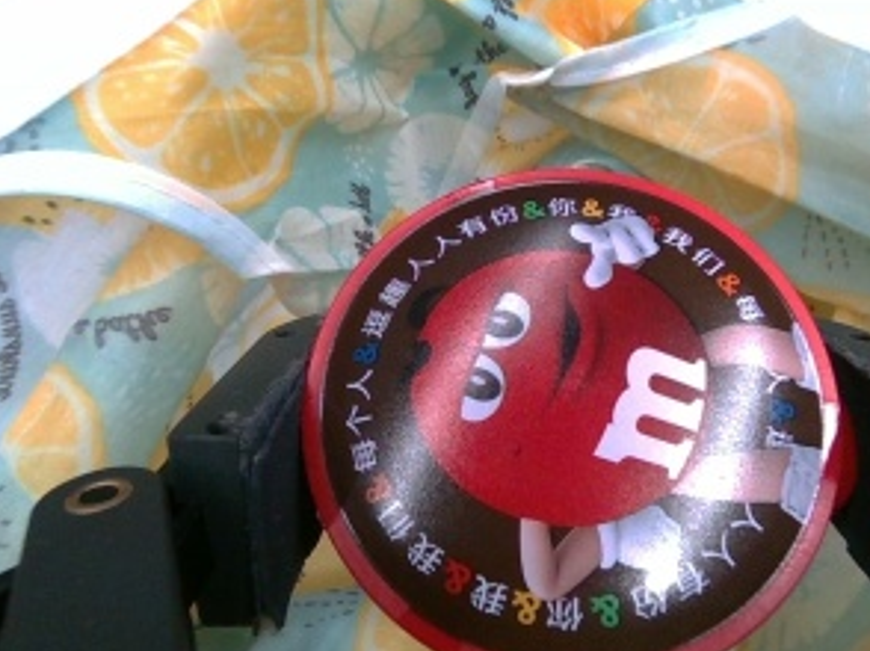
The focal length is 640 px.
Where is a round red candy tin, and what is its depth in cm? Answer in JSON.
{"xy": [569, 433], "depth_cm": 7.1}
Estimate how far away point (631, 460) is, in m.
0.069
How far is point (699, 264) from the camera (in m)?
0.076
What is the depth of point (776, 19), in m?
0.132
